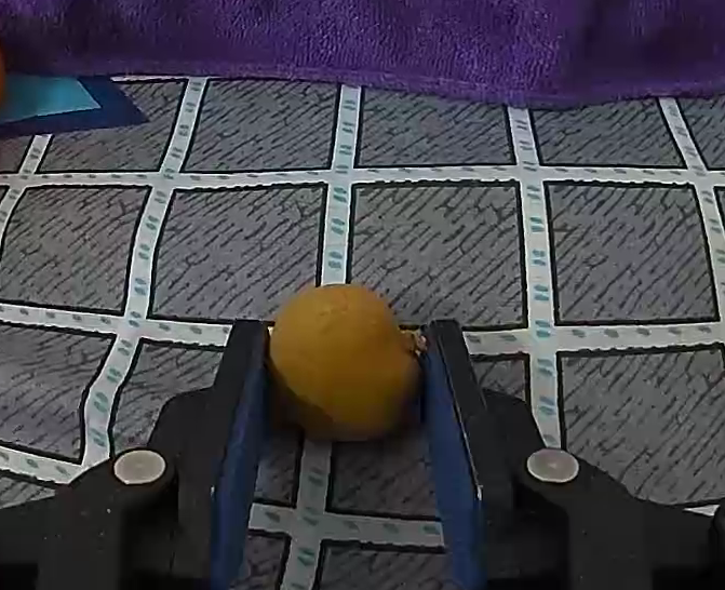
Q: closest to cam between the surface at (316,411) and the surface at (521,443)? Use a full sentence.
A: Between the surface at (521,443) and the surface at (316,411), the nearer to the camera turns out to be the surface at (521,443).
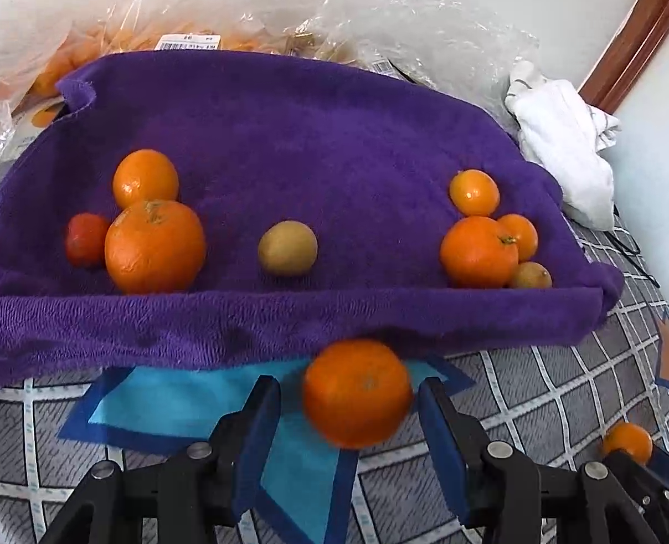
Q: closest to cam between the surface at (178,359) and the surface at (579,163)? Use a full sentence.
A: Between the surface at (579,163) and the surface at (178,359), the nearer to the camera turns out to be the surface at (178,359).
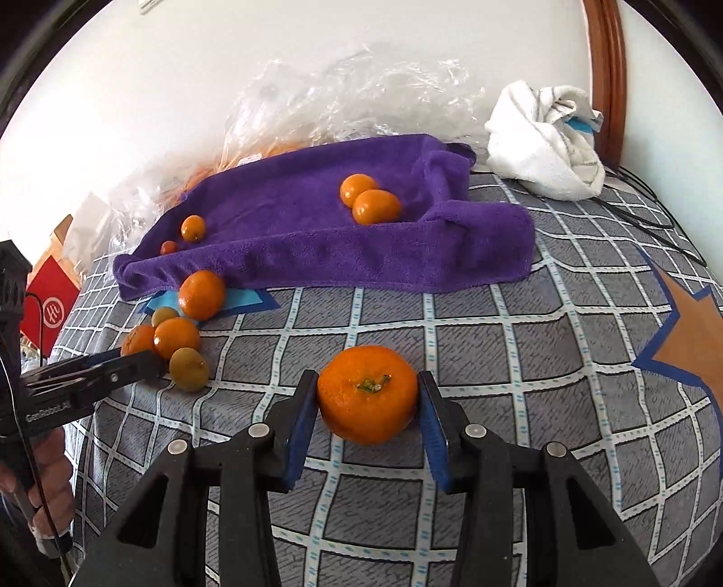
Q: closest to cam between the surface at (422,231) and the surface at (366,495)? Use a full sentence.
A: Between the surface at (366,495) and the surface at (422,231), the nearer to the camera turns out to be the surface at (366,495).
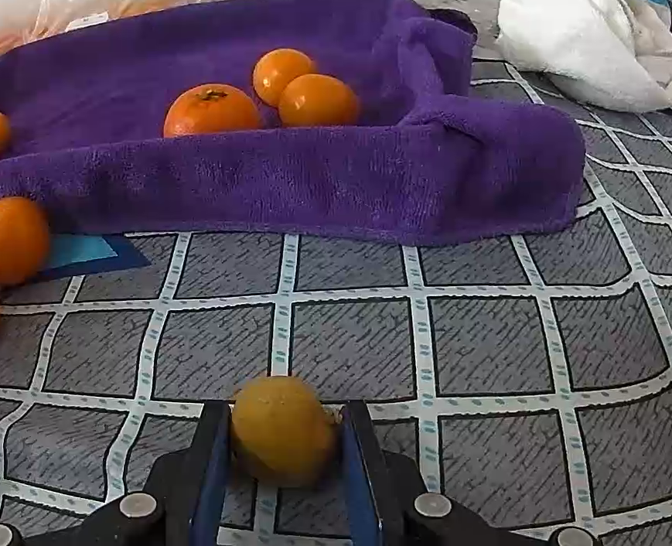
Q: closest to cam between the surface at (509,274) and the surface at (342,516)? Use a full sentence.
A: Between the surface at (342,516) and the surface at (509,274), the nearer to the camera turns out to be the surface at (342,516).
